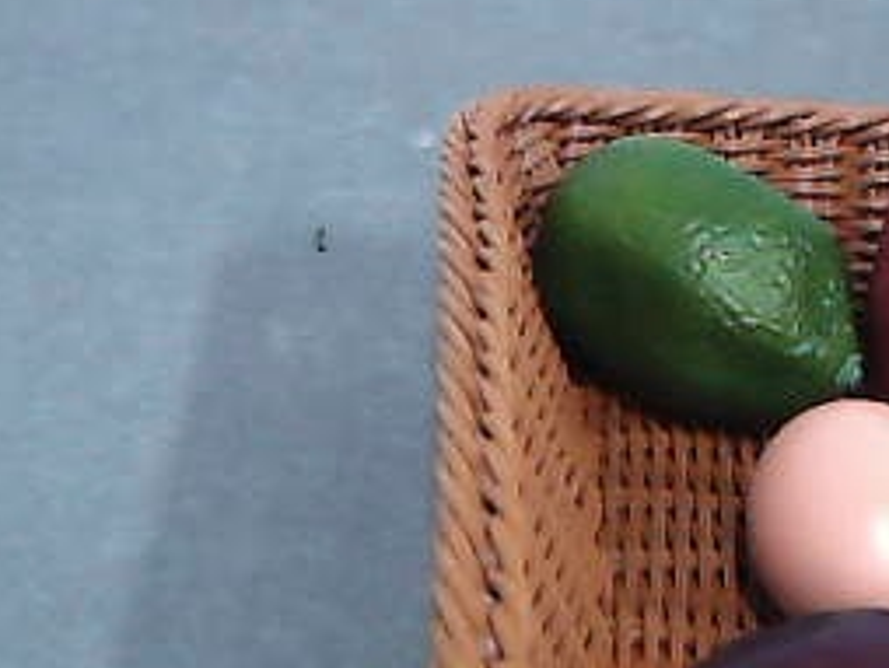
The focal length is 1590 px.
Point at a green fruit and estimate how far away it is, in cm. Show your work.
Pixel: (691, 281)
Edges: (549, 207), (855, 377)
Apparent span = sqrt((855 - 549)^2 + (377 - 207)^2) = 350 px
True span: about 8.0 cm
Depth = focal length * true span / apparent span = 1590 * 8.0 / 350 = 36.3 cm
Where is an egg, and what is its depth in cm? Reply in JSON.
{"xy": [862, 498], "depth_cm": 29.0}
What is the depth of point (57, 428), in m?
0.372
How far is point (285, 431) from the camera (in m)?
0.378
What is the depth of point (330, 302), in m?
0.433
